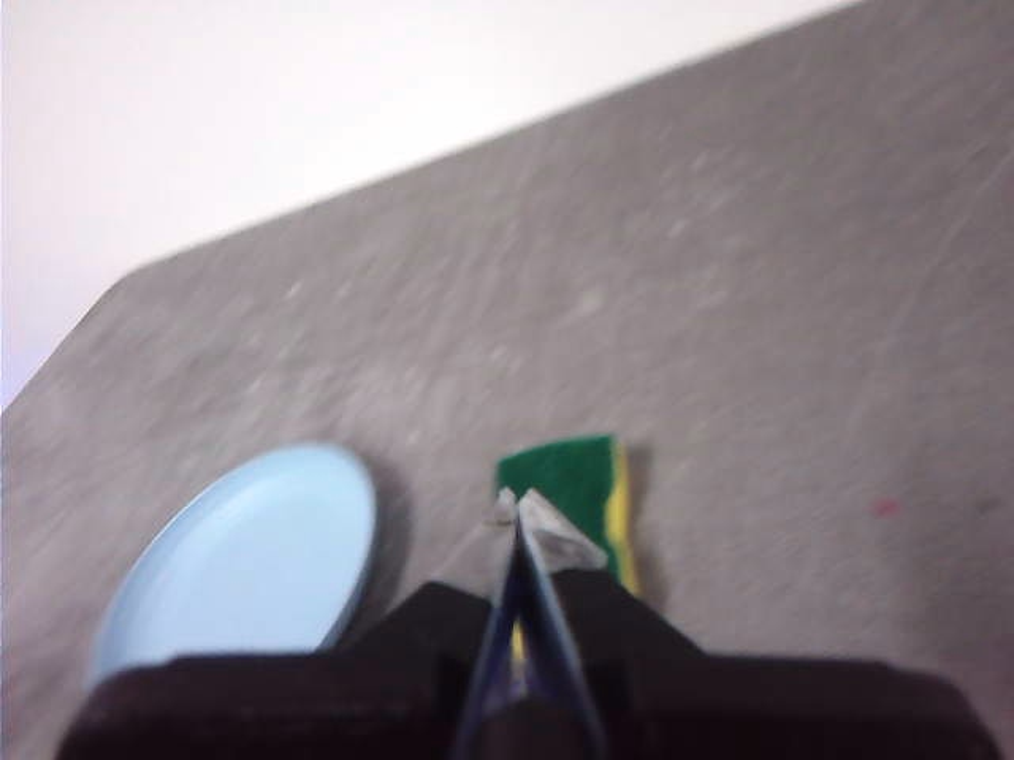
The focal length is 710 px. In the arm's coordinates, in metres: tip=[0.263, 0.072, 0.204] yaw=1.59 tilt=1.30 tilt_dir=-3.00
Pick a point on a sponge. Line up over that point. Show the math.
Sponge: pixel (579, 474)
Spot straight below the gripper: below the picture
Error right in the picture: about -0.031 m
Error up in the picture: about 0.154 m
Picture right, in the arm's axes = (cos(yaw), sin(yaw)) = (cos(1.59), sin(1.59)) = (-0.019, 1.000)
Picture up, in the arm's axes = (-sin(yaw), cos(yaw)) = (-1.000, -0.019)
Move = error right * picture right + error up * picture up = -0.031 * (-0.019, 1.000) + 0.154 * (-1.000, -0.019) = (-0.153, -0.034) m
New position = tip + move = (0.263, 0.072) + (-0.153, -0.034) = (0.110, 0.038) m
Length of the move = sqrt((-0.153)^2 + (-0.034)^2) = 0.157 m
Lined up before the move (within 0.02 m)? 0.157 >= 0.02, so no
